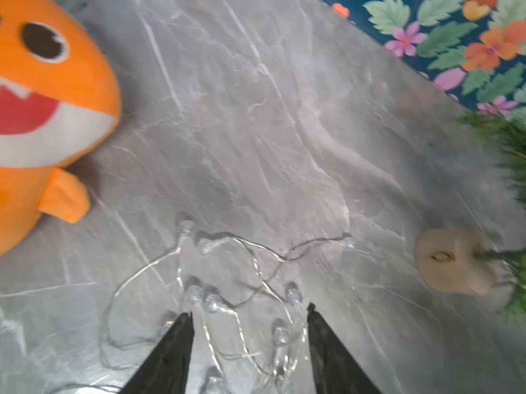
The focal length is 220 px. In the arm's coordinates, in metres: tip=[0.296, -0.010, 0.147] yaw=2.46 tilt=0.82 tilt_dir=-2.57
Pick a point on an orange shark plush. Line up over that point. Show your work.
Orange shark plush: pixel (35, 91)
Spot straight below the gripper: (210, 293)
Gap right in the image ≈ -0.125 m
Gap up in the image ≈ 0.119 m
Image right, in the arm's axes = (cos(yaw), sin(yaw)) = (cos(2.46), sin(2.46)) = (-0.777, 0.630)
Image up, in the arm's axes = (-sin(yaw), cos(yaw)) = (-0.630, -0.777)
Move = gap right × image right + gap up × image up = -0.125 × (-0.777, 0.630) + 0.119 × (-0.630, -0.777) = (0.022, -0.171) m
Goal = tip + move = (0.296, -0.010) + (0.022, -0.171) = (0.318, -0.181) m
Distance to move = √(0.022² + (-0.171)²) = 0.172 m
Lined up before the move (within 0.02 m)? 0.172 ≥ 0.02, so no
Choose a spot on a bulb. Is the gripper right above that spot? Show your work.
Bulb: pixel (282, 337)
Spot straight below the gripper: (210, 293)
Gap right in the image ≈ 0.078 m
Gap up in the image ≈ -0.042 m
Image right, in the arm's axes = (cos(yaw), sin(yaw)) = (cos(2.46), sin(2.46)) = (-0.777, 0.630)
Image up, in the arm's axes = (-sin(yaw), cos(yaw)) = (-0.630, -0.777)
Move = gap right × image right + gap up × image up = 0.078 × (-0.777, 0.630) + (-0.042) × (-0.630, -0.777) = (-0.034, 0.082) m
Goal = tip + move = (0.296, -0.010) + (-0.034, 0.082) = (0.262, 0.072) m
Distance to move = √((-0.034)² + 0.082²) = 0.089 m
Lined up (within 0.02 m)? 0.089 ≥ 0.02, so no
